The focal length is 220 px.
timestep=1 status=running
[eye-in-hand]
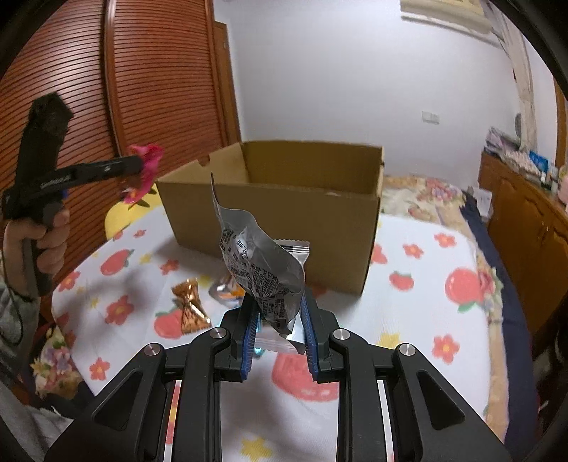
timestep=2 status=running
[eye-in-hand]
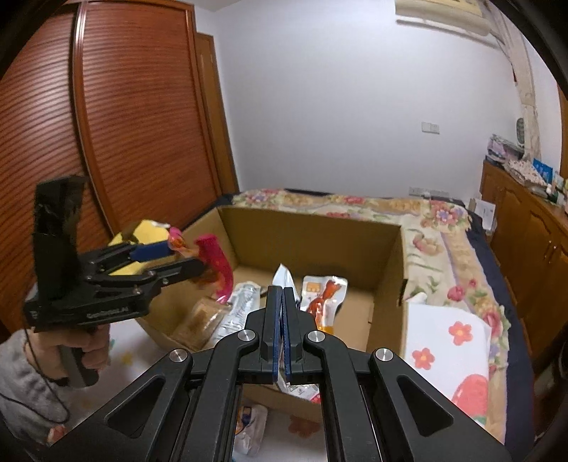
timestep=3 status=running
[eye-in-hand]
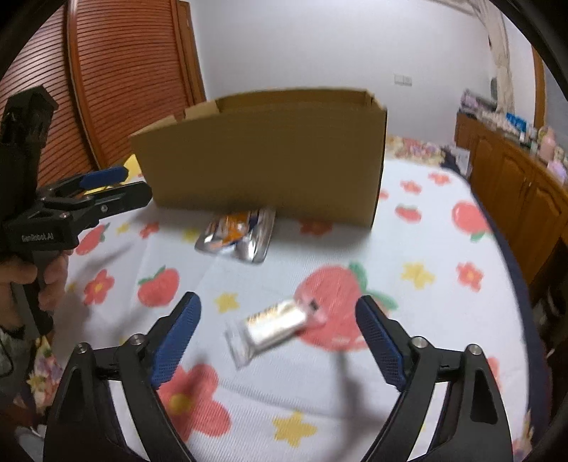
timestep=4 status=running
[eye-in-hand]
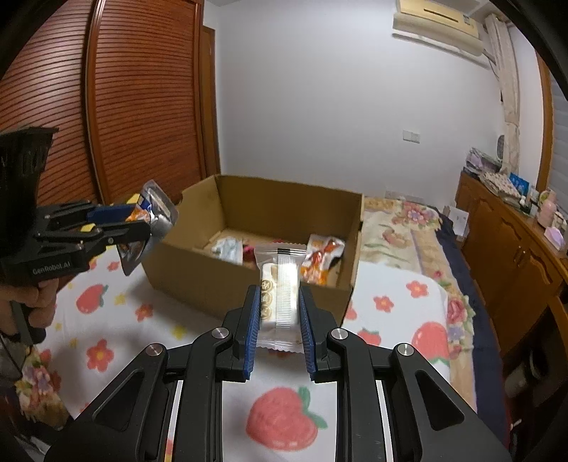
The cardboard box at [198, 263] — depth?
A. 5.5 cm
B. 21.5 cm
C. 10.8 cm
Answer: B. 21.5 cm
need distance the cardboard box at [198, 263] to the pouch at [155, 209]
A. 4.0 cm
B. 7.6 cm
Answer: B. 7.6 cm
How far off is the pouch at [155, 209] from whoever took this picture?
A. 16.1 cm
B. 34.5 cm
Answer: A. 16.1 cm
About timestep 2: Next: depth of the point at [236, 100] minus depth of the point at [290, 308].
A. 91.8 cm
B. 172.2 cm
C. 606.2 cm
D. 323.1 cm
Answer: B. 172.2 cm
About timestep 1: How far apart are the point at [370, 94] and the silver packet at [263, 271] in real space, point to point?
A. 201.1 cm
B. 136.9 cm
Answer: A. 201.1 cm
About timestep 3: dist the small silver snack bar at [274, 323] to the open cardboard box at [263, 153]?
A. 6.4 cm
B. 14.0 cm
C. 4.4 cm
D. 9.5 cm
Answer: B. 14.0 cm
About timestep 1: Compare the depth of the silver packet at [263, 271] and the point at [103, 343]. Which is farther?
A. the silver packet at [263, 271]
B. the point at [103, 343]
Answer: B. the point at [103, 343]
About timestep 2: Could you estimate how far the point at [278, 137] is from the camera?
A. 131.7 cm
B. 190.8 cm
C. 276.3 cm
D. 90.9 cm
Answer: B. 190.8 cm
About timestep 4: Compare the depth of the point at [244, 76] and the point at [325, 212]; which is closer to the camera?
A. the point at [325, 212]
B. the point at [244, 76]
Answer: A. the point at [325, 212]
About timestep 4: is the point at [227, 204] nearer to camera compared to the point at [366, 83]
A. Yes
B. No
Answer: A. Yes
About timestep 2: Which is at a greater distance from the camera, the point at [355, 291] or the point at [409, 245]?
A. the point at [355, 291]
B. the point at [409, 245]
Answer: B. the point at [409, 245]
